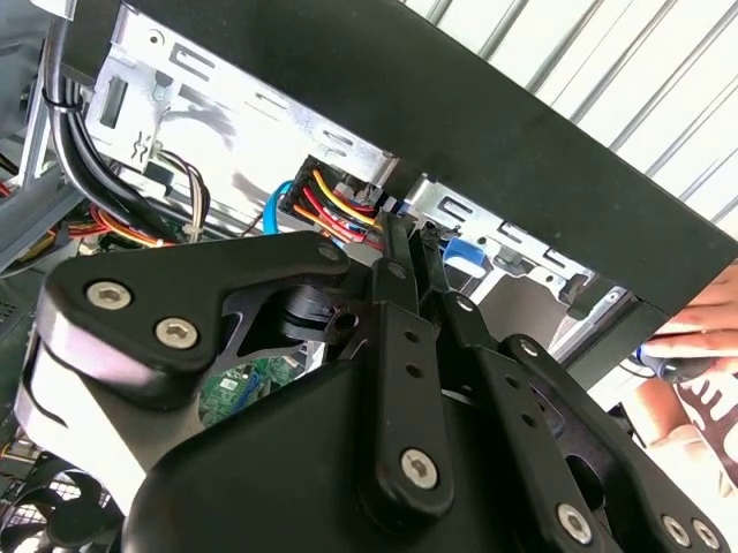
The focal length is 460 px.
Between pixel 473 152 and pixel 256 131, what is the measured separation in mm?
204

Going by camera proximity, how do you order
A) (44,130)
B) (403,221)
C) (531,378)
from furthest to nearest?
(44,130) → (403,221) → (531,378)

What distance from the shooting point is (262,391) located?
38.0cm

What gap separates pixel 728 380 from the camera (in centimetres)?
54.0

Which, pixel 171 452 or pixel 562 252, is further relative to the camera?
pixel 562 252

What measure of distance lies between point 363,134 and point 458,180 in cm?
3.4

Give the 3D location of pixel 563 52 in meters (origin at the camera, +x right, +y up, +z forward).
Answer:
(0.128, 0.145, 0.295)

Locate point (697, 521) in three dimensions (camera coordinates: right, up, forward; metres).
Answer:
(0.060, -0.045, 0.082)

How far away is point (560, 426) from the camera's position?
0.102m

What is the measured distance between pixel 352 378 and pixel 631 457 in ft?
0.194

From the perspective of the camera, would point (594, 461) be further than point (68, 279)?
Yes

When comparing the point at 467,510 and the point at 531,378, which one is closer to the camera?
the point at 467,510

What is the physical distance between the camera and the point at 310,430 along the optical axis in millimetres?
70

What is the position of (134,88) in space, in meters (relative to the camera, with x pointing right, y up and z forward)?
(-0.119, 0.095, 0.230)

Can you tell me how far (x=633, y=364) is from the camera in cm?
45.0

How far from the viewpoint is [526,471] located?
7.1 cm

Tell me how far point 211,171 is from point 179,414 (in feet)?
0.906

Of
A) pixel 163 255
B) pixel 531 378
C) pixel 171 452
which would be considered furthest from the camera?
pixel 531 378

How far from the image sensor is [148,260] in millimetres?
81

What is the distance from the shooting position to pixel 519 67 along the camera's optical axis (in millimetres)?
298

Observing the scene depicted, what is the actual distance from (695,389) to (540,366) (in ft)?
2.096

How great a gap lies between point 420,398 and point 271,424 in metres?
0.025

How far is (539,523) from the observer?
0.208 feet
